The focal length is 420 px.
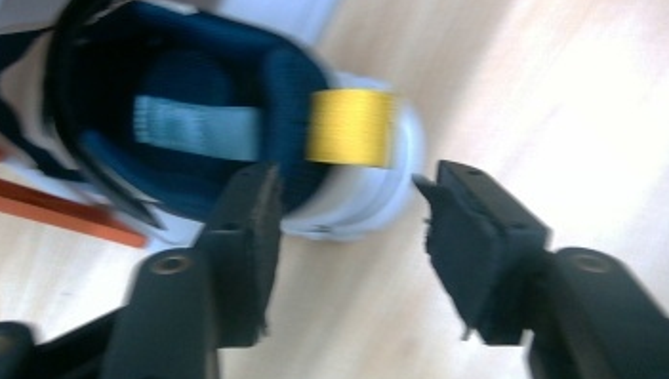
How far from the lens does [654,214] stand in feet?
0.664

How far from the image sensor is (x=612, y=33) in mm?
213

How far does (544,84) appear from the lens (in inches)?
8.49

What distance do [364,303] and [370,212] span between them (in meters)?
0.049

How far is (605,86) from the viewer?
21.1 cm

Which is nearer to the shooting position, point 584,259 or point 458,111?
point 584,259

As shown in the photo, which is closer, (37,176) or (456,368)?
(456,368)

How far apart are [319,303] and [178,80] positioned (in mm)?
130

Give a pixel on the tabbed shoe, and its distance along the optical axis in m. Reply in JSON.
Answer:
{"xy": [202, 128], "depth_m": 0.172}

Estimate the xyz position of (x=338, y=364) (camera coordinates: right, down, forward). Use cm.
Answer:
(0.2, 9.4, 21.7)

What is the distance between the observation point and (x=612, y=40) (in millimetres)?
213

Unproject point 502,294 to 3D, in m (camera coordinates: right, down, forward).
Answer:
(0.033, 0.021, 0.081)

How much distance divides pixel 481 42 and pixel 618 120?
0.079m

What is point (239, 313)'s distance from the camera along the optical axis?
0.082 meters

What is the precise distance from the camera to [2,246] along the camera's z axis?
0.250 metres

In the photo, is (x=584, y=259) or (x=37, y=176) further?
(x=37, y=176)

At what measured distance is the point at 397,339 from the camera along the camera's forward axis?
21.4 cm
